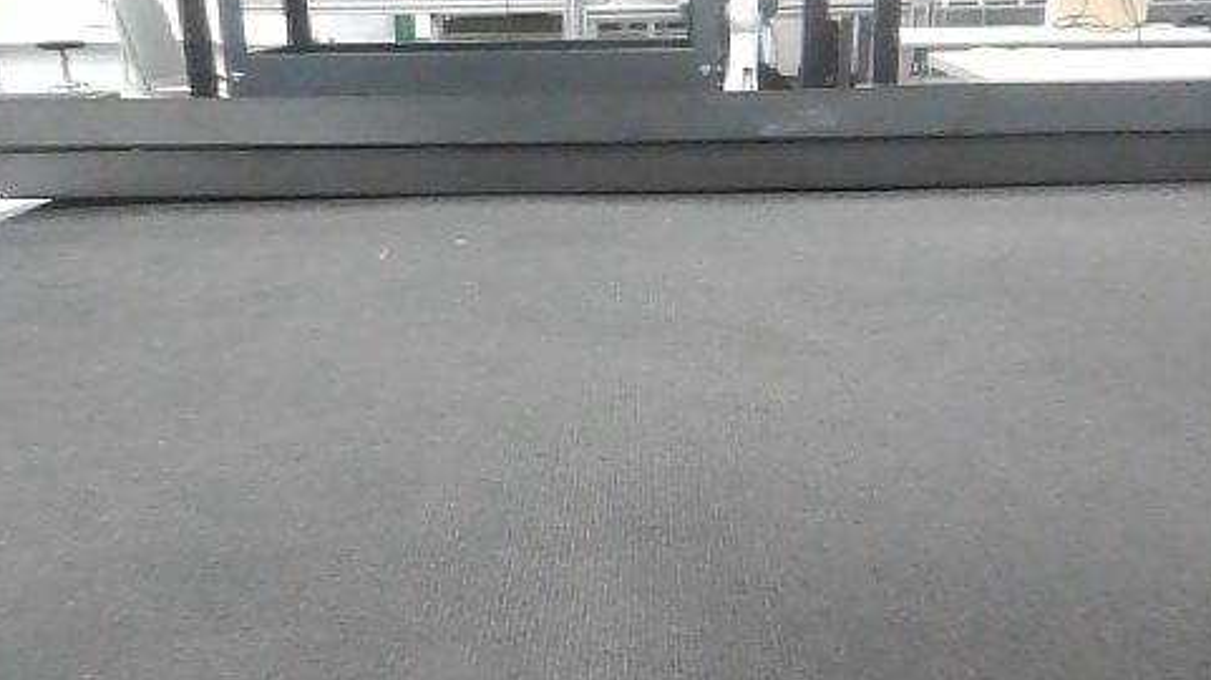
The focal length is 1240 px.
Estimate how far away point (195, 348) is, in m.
0.660
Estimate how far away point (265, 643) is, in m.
0.372
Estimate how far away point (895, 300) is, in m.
0.707
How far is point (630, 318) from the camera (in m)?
0.697
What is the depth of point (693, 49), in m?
1.766
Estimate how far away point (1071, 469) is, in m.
0.489
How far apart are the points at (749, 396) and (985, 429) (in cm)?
10.9
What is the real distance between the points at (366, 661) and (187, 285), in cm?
50.3
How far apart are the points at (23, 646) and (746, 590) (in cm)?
22.3
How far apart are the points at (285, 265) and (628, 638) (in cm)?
54.6
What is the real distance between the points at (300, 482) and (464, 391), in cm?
12.2
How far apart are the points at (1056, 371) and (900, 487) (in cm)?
17.3
